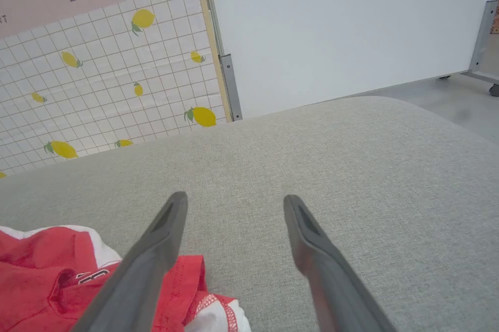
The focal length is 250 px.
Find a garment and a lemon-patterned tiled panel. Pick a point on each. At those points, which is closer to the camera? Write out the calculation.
Garment: at (33, 287), depth ≈ 17.5 cm
Lemon-patterned tiled panel: at (58, 99), depth ≈ 86.8 cm
Compare the depths: 17.5 < 86.8
Closer: garment
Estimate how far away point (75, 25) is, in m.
0.746
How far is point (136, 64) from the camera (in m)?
0.823
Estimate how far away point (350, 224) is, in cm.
21.0
